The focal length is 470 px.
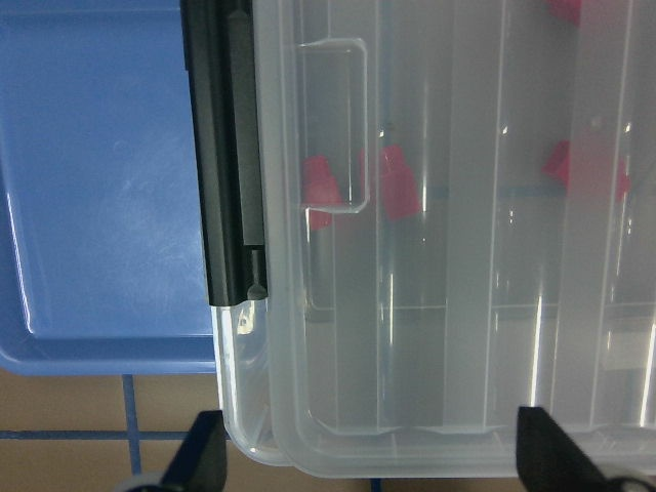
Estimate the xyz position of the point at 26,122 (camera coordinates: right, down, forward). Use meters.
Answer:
(-0.260, -0.104, 0.400)

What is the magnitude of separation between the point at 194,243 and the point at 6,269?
16.9 cm

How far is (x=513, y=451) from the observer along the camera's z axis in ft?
0.877

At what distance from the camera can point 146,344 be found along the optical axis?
1.431 ft

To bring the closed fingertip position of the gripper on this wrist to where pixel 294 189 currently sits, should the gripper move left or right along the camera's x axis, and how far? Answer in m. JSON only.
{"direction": "left", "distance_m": 0.031}

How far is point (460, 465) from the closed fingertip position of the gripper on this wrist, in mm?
141

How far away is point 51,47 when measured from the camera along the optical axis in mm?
388

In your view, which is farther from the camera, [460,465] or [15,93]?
[15,93]

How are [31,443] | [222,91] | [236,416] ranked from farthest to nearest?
[31,443] > [236,416] > [222,91]

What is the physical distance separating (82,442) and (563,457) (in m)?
0.487

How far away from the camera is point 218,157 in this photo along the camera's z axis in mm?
227

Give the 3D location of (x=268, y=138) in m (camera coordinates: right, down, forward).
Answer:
(-0.031, -0.052, 0.232)

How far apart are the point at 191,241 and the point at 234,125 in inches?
8.50

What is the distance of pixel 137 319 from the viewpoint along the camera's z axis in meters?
0.437

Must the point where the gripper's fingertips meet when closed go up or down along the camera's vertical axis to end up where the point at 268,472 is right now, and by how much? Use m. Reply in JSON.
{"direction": "down", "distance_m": 0.168}

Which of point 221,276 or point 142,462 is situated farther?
point 142,462

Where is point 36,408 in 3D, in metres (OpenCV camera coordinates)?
(-0.288, 0.159, 0.459)

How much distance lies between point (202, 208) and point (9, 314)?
0.308 metres

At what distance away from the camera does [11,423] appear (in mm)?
463

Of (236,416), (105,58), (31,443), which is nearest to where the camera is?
(236,416)

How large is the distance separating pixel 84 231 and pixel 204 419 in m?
0.343

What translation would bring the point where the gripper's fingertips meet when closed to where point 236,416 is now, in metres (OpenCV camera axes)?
(-0.066, 0.037, 0.104)

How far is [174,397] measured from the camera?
456 millimetres

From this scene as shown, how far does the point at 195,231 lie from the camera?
0.421m

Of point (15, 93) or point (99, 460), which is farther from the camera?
point (99, 460)

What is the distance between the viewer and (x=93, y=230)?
1.379 feet

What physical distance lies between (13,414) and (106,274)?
0.587ft
